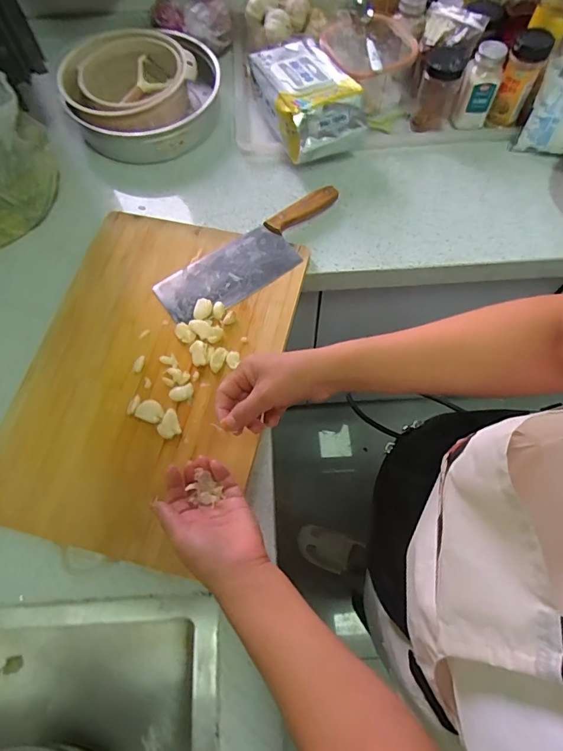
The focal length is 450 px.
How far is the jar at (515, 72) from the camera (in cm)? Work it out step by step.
Edge pixels: (539, 28), (501, 126)
Real size parallel to the image plane ≈ 16.5 cm
Size in pixels = sqrt((539 - 501)^2 + (126 - 28)^2) = 105 px
Depth = focal length * real size / size in pixels = 450 * 16.5 / 105 = 70.7 cm
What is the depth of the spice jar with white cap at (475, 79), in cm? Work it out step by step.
Edge pixels: (494, 40), (466, 130)
Real size parallel to the image plane ≈ 14.8 cm
Size in pixels = sqrt((494 - 466)^2 + (130 - 40)^2) = 94 px
Depth = focal length * real size / size in pixels = 450 * 14.8 / 94 = 70.9 cm
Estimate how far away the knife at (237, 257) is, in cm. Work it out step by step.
Edge pixels: (160, 302), (338, 196)
Real size parallel to the image plane ≈ 30.0 cm
Size in pixels = sqrt((338 - 160)^2 + (302 - 196)^2) = 207 px
Depth = focal length * real size / size in pixels = 450 * 30.0 / 207 = 65.2 cm
